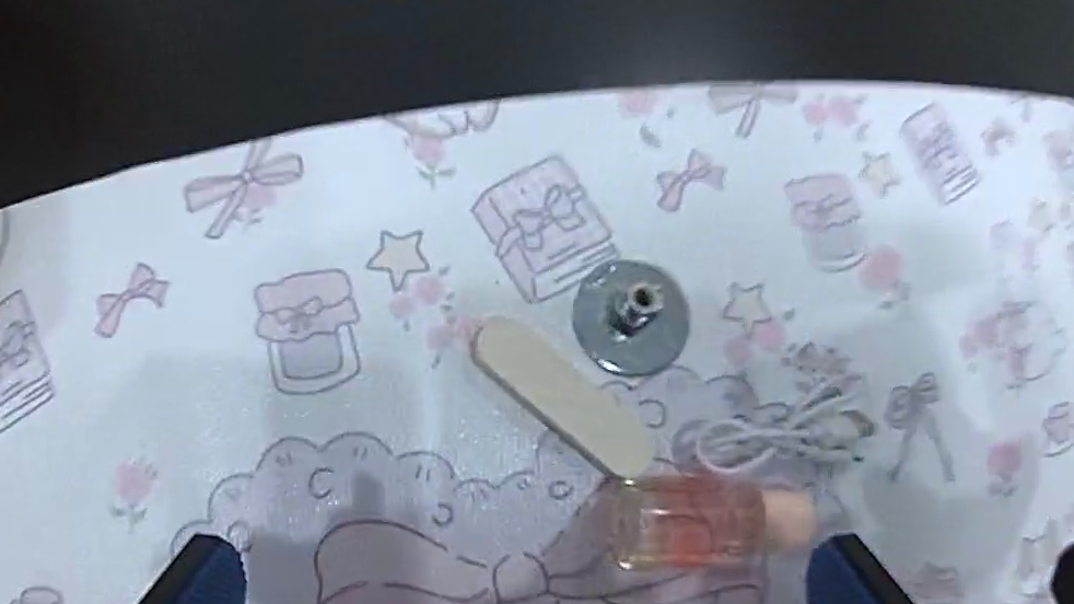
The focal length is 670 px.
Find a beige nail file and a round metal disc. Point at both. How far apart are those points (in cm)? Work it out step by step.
Beige nail file: pixel (514, 353), depth ≈ 19.8 cm
Round metal disc: pixel (618, 289), depth ≈ 21.4 cm
Gap in the image plane ≈ 3.9 cm
Depth gap = 21.4 - 19.8 = 1.6 cm
Distance = √(gap in the image plane² + depth gap²) = √(3.9² + 1.6²) = 4.2 cm
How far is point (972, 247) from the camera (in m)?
0.244
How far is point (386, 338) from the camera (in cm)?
20.2
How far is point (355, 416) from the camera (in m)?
0.196
